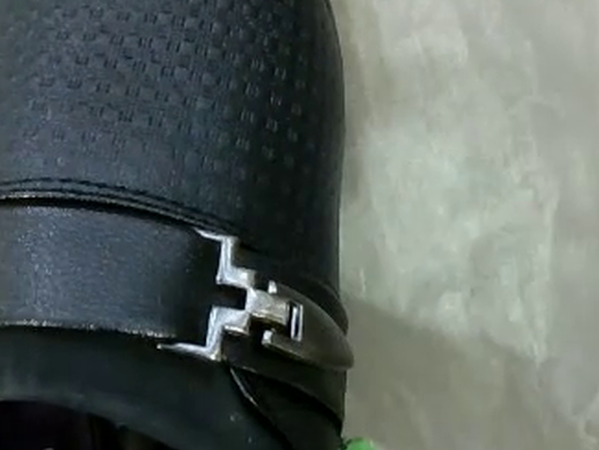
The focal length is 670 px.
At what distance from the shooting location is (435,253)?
0.225 metres

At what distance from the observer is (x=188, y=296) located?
3.94 inches

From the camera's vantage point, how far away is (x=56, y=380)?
8.9cm

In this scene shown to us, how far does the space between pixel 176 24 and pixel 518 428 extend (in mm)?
173

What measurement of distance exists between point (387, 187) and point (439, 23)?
5.9 centimetres

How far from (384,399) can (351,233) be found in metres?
0.065

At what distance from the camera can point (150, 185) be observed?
10.5cm

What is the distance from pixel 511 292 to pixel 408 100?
0.231 ft

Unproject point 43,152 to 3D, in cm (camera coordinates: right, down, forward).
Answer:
(-4.1, -1.2, 10.3)

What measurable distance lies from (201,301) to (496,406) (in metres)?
0.152

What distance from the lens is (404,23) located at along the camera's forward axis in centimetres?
21.0

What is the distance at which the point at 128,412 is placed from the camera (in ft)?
0.294

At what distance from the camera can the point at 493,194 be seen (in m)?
0.199

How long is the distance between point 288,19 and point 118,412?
0.267ft

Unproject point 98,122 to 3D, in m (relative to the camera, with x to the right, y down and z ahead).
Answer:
(-0.033, -0.017, 0.105)

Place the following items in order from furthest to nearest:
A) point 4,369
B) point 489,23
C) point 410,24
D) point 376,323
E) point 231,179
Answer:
point 376,323
point 410,24
point 489,23
point 231,179
point 4,369

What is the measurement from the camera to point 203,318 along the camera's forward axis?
0.328 ft

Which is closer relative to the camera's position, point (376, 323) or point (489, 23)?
point (489, 23)

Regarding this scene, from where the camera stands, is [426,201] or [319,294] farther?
[426,201]

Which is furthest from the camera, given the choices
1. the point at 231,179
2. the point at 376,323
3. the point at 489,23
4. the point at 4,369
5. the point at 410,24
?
the point at 376,323

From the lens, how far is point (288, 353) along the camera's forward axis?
10.9 centimetres

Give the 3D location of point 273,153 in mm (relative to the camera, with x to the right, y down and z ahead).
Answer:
(-5, -13, 120)
